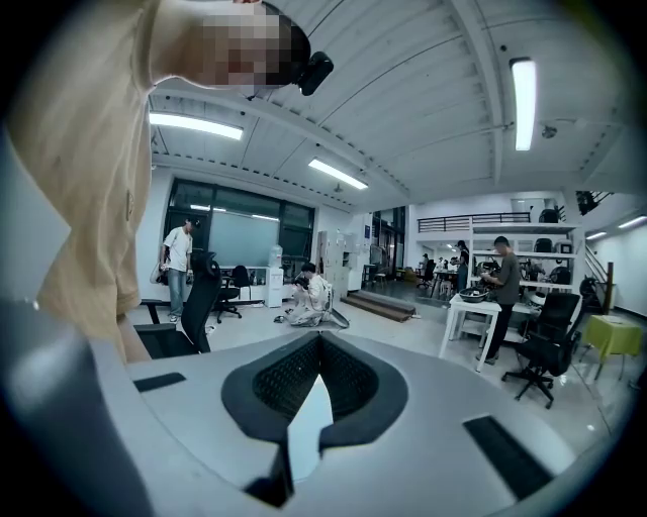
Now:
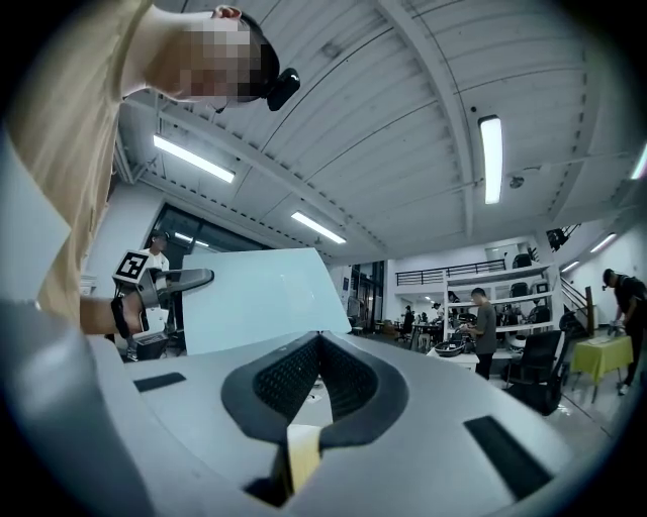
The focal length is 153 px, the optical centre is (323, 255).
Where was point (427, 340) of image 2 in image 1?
[448, 288]
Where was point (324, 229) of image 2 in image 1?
[343, 175]
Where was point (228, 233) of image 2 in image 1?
[244, 193]
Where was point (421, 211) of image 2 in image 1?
[447, 152]
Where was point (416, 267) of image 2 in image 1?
[438, 213]
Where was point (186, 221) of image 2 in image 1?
[199, 191]
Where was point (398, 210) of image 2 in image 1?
[423, 151]
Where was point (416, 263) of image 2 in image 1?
[439, 208]
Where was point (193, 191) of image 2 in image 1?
[200, 158]
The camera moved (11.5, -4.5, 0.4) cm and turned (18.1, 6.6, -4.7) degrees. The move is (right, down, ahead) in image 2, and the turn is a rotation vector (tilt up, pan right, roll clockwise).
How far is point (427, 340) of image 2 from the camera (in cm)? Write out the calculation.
Match in image 1: (448, 288)
Lens distortion: too large to triangulate
Depth by eye: about 374.8 cm
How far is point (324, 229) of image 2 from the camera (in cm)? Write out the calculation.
Match in image 1: (343, 175)
Lens distortion: small
Without the rotation = (343, 175) rotated by (-18.1, -6.6, 4.7) degrees = (328, 231)
Shift in x = 328 - 324 = 4 px, too small to triangulate
Depth by eye: about 271.8 cm
